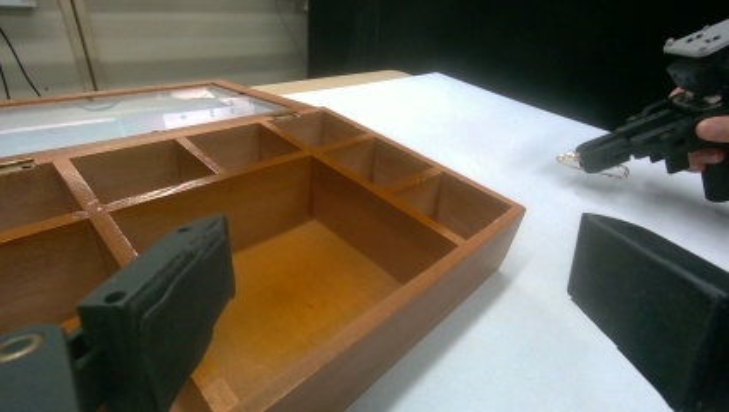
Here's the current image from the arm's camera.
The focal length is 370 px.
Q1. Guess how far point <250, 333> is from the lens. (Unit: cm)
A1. 18.8 cm

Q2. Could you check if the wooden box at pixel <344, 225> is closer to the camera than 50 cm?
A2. yes

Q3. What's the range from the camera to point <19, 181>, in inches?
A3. 7.6 in

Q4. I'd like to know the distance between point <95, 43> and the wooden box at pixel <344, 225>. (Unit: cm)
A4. 135.2 cm

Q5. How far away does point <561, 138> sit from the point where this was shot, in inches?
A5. 19.8 in

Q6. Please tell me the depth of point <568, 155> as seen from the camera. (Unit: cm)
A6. 40.2 cm

